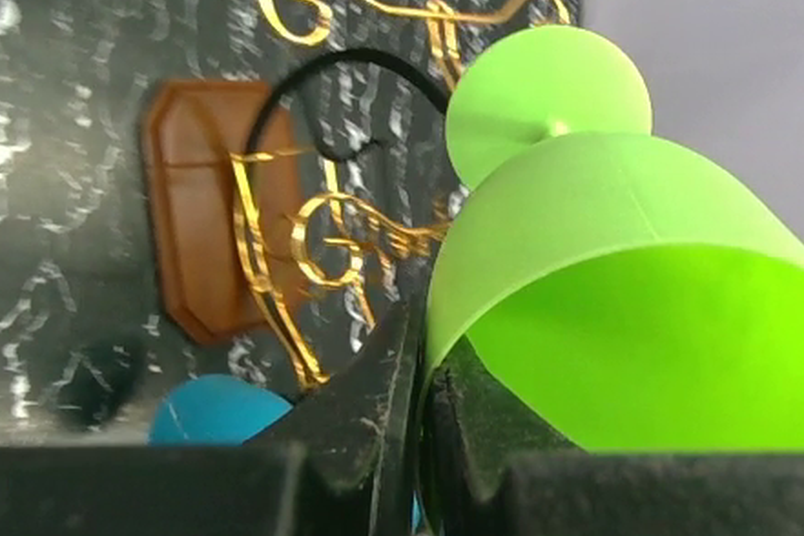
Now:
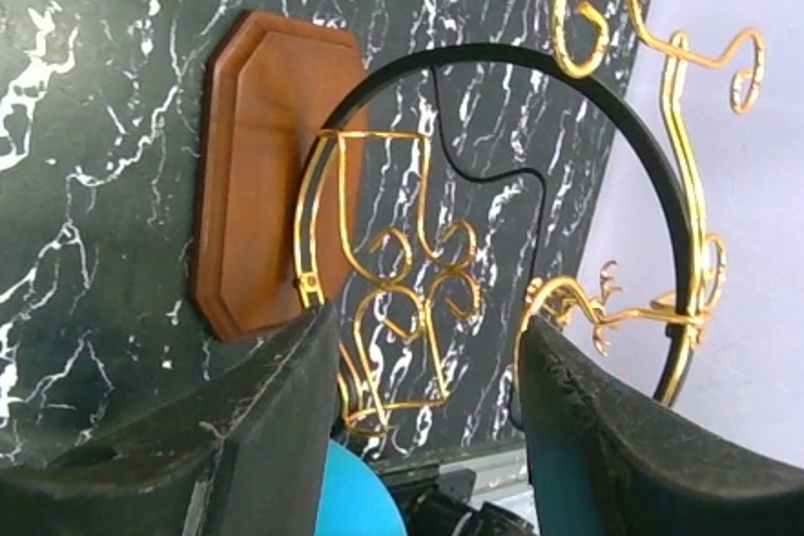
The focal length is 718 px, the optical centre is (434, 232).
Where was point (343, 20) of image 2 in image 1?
[255, 73]
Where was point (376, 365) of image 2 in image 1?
hidden
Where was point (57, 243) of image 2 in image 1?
[43, 279]
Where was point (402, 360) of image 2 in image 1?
hidden
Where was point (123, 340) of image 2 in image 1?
[112, 351]
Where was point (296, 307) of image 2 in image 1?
[257, 308]
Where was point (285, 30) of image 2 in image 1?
[197, 88]
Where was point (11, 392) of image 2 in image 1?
[26, 398]
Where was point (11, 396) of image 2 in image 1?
[27, 400]
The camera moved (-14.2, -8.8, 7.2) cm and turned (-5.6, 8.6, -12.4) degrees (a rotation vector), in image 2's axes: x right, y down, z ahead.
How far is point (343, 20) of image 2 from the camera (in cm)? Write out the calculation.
Match in image 1: (255, 73)
Lens distortion: small
Without the rotation = (255, 73) rotated by (5.6, -8.6, 12.4) degrees = (179, -62)
Shift in x = 179 − 343 = -164 px
Pixels from centre = 179 − 434 = -255 px
Depth = (focal length × move right − pixels from centre × move ahead) / shift = (718 × (-14.2) − (-255) × 7.2) / (-164) = (-10195.6 − (-1836)) / (-164) = -8359.6 / (-164) = 51.0 cm
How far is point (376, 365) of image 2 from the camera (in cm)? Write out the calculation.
Match in image 1: hidden, so can't triangulate
Depth by eye ≈ 63.4 cm
